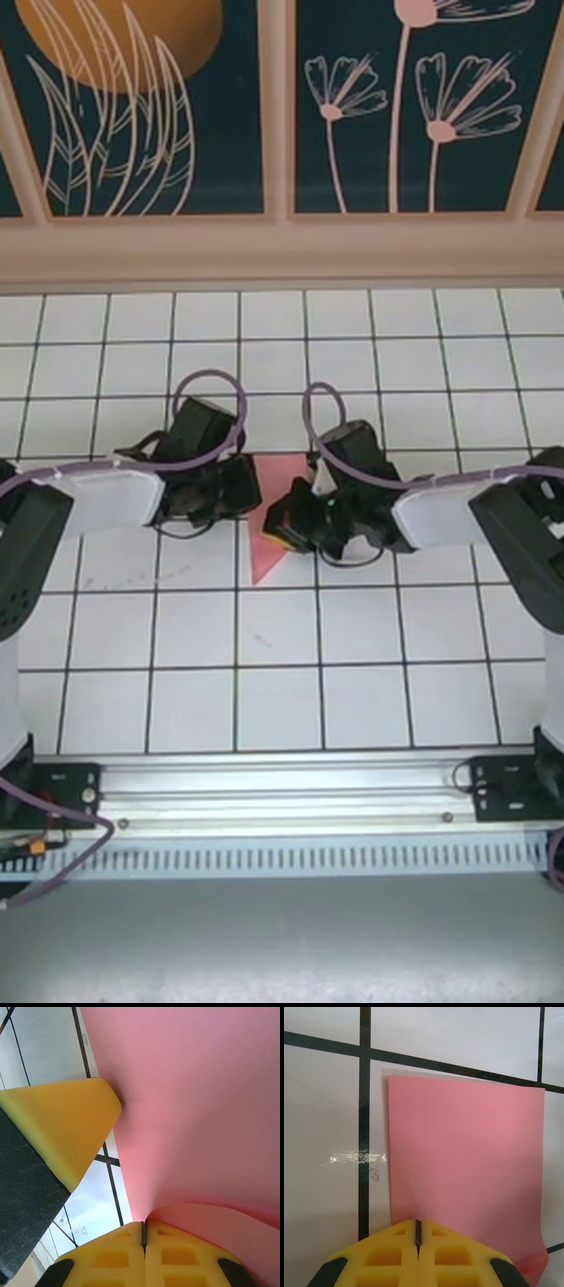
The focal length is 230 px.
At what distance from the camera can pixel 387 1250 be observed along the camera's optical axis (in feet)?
0.232

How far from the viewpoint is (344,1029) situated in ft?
0.254

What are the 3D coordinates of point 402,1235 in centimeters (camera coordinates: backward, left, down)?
(-7.9, 0.8, 3.0)

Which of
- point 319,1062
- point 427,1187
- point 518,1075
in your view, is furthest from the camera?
point 518,1075

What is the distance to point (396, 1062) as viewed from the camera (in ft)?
0.288

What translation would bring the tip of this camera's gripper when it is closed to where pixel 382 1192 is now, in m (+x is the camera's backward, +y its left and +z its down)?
(0.006, 0.014, -0.017)

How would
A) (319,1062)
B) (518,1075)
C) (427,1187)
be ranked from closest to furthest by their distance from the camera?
(319,1062) < (427,1187) < (518,1075)

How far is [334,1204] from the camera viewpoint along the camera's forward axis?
79 mm

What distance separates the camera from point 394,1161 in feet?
0.294

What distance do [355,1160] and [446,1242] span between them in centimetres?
4.1

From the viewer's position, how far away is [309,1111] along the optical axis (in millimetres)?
73

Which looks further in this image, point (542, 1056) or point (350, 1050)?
point (542, 1056)

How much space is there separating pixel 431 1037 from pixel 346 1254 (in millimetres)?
86

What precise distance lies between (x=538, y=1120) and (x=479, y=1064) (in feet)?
0.170

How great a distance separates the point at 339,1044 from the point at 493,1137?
0.080 metres

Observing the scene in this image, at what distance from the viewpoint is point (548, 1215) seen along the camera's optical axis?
144 millimetres

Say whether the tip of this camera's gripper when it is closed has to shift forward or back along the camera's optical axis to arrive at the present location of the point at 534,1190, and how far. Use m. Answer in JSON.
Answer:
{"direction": "forward", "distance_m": 0.042}

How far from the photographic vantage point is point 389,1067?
0.087m

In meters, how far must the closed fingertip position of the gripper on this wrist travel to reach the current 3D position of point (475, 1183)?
0.037

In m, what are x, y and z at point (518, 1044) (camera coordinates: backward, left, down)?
(-0.122, -0.049, -0.054)

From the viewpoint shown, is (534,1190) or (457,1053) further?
(534,1190)

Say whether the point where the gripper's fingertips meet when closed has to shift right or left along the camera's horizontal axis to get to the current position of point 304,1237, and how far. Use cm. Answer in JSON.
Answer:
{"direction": "left", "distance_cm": 3.8}

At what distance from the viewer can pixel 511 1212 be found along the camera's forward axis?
4.96 inches

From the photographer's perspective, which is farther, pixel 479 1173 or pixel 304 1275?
pixel 479 1173

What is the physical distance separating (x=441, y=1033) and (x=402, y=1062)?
0.023 m

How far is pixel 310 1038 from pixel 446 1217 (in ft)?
0.285

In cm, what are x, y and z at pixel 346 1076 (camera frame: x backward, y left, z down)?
(-7.9, 2.7, -2.4)
